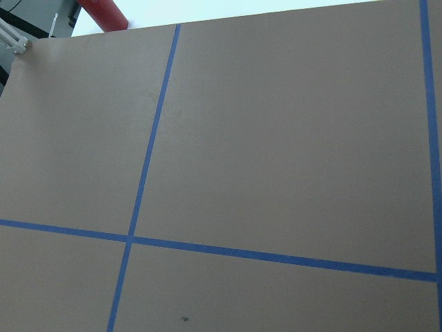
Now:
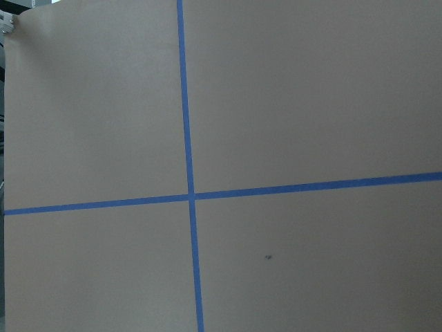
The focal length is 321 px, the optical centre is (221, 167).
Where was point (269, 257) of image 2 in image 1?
[186, 319]
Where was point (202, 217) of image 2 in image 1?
[134, 262]
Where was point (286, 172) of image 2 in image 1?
[223, 235]
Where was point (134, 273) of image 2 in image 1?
[53, 305]
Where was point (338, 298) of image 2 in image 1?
out of view
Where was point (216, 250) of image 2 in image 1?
[137, 300]
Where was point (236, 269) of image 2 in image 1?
[151, 325]
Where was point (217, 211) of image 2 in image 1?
[149, 260]
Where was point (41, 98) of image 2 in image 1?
[28, 116]
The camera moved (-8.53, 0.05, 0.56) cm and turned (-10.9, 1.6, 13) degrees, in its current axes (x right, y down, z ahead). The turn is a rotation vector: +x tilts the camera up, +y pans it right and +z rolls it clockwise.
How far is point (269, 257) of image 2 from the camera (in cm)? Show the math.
In image 1: (186, 319)
Lens distortion: small
Without the rotation = (186, 319) rotated by (10.9, -1.6, -13) degrees = (206, 255)
Disparity in x = 206 - 269 = -63 px
Pixels from centre = 206 - 221 = -15 px
Depth = (focal length * move right - pixels from centre * move ahead) / disparity = (321 * (-8.53) - (-15) * 0.56) / (-63) = (-2738.13 - (-8.4)) / (-63) = -2729.73 / (-63) = 43.3 cm
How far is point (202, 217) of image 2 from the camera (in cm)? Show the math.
In image 1: (134, 262)
Lens distortion: small
Without the rotation = (134, 262) rotated by (10.9, -1.6, -13) degrees = (144, 217)
Disparity in x = 144 - 202 = -58 px
Pixels from centre = 144 - 221 = -77 px
Depth = (focal length * move right - pixels from centre * move ahead) / disparity = (321 * (-8.53) - (-77) * 0.56) / (-58) = (-2738.13 - (-43.12)) / (-58) = -2695.01 / (-58) = 46.5 cm
